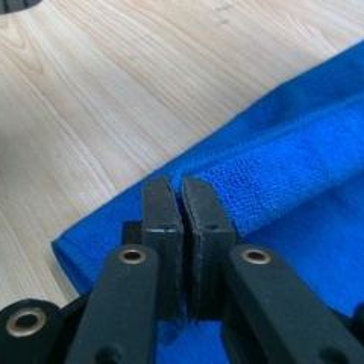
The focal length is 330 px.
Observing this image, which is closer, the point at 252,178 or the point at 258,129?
the point at 252,178

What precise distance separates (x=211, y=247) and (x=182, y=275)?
0.045 ft

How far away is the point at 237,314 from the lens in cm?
6.9

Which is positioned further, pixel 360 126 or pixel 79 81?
pixel 79 81

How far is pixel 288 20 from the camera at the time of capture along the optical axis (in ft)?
1.067

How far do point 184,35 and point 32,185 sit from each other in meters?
0.195

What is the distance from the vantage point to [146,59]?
0.275m

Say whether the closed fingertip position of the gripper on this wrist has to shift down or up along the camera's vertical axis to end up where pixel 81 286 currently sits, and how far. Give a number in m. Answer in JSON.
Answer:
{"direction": "down", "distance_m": 0.045}

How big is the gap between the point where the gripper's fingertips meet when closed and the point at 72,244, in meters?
0.079

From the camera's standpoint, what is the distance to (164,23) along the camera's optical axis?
30.9 centimetres

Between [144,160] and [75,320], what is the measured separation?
0.158m

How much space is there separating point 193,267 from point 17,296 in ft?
0.392

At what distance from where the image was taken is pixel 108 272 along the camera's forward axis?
0.210 ft

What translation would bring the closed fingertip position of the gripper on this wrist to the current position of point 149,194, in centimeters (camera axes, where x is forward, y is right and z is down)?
(-1.8, -0.6, -0.3)

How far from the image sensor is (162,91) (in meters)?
0.253

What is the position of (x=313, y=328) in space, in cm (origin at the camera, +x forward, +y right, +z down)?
(5.3, 2.0, 2.3)

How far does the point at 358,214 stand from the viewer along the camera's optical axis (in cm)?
19.8

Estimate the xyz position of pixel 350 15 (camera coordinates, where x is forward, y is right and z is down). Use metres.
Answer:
(0.336, 0.162, -0.161)

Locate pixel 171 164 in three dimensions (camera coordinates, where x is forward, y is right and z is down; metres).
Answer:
(0.212, -0.007, -0.011)

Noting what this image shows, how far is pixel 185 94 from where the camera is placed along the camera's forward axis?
25.3 centimetres

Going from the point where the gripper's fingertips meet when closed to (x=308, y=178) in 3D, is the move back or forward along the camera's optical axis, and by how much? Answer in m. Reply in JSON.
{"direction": "forward", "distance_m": 0.047}

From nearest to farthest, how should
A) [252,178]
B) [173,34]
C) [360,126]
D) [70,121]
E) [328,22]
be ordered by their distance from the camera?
[252,178] → [360,126] → [70,121] → [173,34] → [328,22]

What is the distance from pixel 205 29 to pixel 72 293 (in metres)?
0.258

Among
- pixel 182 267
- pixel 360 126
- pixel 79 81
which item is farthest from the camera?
pixel 79 81

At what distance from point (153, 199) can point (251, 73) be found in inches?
8.39

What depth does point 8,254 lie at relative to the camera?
168 mm

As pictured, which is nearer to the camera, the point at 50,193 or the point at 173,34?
the point at 50,193
